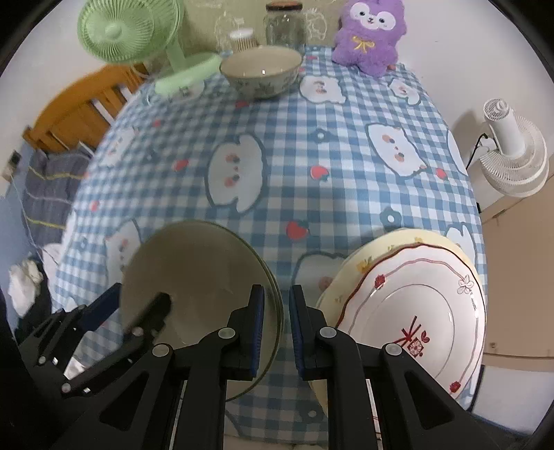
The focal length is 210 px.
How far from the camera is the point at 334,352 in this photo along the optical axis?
2.55 inches

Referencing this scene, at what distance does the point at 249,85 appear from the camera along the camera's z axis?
23.7 cm

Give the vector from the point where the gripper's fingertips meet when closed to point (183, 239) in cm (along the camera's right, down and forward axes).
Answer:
(-6.7, -3.6, 1.3)

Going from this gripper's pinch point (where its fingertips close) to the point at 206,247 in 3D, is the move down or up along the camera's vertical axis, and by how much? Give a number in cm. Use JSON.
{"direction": "up", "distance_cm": 3.0}

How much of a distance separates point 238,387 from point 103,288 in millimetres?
249

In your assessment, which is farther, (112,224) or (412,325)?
(112,224)

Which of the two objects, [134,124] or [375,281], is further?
[134,124]

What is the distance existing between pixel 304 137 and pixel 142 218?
9.58 inches

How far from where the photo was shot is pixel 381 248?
0.168 metres

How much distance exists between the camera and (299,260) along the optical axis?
214 mm

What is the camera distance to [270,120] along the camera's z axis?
0.907 feet

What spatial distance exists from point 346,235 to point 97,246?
348mm

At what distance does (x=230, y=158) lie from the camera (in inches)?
10.26

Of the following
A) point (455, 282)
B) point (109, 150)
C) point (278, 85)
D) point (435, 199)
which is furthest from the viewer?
point (109, 150)

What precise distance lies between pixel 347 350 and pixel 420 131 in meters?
0.362

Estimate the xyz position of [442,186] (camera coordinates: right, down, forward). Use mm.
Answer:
(237, -73, 226)

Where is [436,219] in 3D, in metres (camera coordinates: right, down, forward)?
(0.205, -0.024, 0.214)

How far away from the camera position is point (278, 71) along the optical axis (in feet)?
0.894

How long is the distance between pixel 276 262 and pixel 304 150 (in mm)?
147

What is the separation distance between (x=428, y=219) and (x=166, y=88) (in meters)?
0.534

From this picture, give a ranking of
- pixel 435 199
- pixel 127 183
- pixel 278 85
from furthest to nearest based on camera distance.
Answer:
1. pixel 127 183
2. pixel 278 85
3. pixel 435 199

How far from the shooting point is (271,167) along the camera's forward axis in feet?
0.822

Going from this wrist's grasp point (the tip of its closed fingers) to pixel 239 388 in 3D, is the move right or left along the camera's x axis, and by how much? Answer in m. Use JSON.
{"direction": "left", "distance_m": 0.022}

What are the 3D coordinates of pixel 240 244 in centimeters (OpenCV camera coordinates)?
(-2.2, 0.4, 13.2)

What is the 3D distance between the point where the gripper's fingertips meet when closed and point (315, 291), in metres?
0.085

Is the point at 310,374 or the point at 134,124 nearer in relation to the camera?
the point at 310,374

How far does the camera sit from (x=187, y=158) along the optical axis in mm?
268
